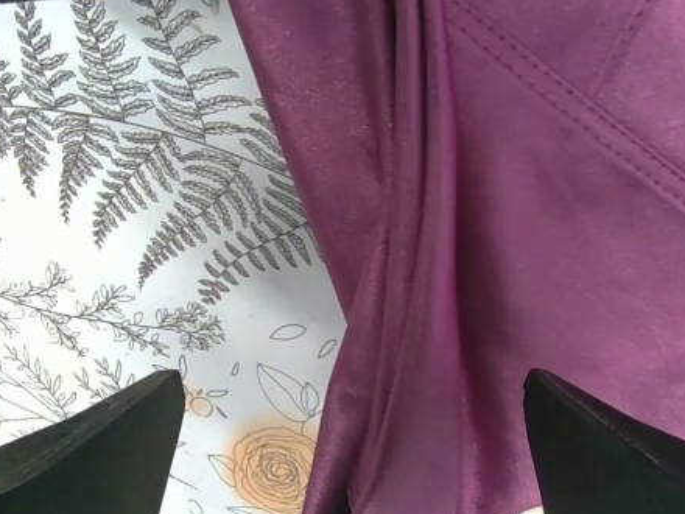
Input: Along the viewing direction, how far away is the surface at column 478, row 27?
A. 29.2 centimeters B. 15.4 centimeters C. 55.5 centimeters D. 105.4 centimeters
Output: B
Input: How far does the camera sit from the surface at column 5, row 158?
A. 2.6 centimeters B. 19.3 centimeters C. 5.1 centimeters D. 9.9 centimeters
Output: B
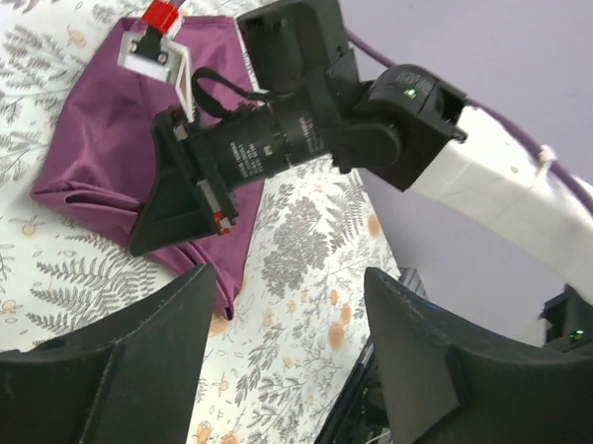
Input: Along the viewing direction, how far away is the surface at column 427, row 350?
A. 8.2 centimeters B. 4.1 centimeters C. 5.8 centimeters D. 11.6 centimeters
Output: A
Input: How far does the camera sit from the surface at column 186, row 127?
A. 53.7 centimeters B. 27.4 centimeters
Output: B
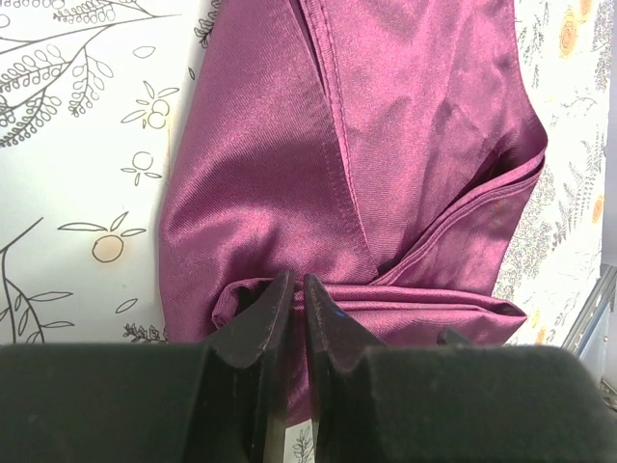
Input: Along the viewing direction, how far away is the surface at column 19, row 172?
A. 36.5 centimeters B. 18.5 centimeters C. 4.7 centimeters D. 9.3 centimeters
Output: D
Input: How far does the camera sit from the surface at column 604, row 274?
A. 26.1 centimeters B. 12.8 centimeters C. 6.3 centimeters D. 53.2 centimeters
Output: D
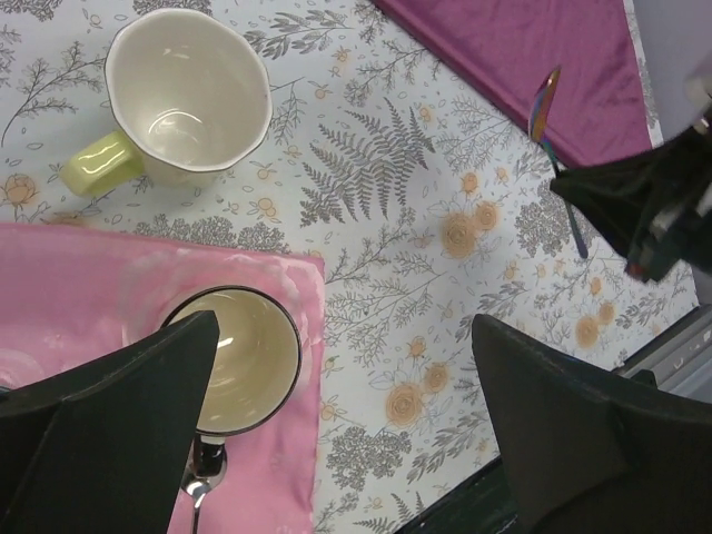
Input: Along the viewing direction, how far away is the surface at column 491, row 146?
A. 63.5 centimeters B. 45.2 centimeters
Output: B
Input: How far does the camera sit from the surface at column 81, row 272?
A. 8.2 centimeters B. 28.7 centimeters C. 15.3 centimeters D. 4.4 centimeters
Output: B
